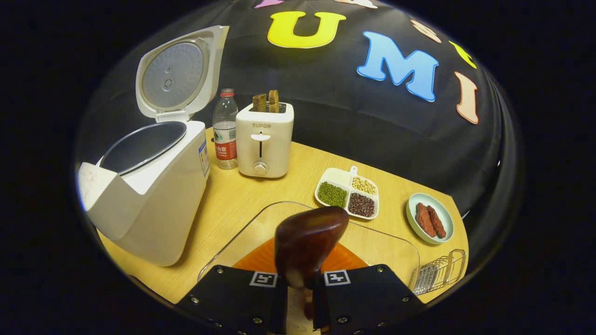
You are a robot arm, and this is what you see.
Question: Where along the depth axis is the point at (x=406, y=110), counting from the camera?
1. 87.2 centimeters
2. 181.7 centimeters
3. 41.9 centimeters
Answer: 3.

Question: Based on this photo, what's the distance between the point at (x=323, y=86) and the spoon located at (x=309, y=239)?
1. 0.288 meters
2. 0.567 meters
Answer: 2.

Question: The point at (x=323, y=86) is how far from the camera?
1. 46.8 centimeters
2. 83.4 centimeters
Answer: 1.

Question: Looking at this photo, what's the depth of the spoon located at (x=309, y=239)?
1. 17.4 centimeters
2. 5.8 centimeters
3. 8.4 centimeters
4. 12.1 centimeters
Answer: 2.

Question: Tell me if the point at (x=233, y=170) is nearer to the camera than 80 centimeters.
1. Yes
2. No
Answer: 1.

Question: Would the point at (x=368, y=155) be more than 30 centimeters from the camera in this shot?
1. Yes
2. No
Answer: 1.

